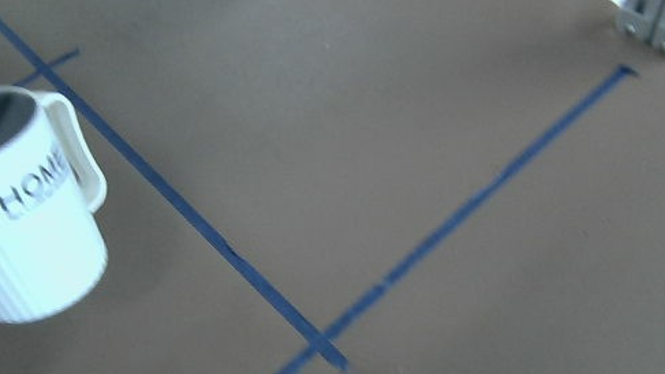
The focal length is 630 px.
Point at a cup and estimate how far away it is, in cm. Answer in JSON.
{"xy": [3, 219], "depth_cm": 31.4}
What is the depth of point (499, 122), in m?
0.51
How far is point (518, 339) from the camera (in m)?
0.40
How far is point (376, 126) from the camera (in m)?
0.52
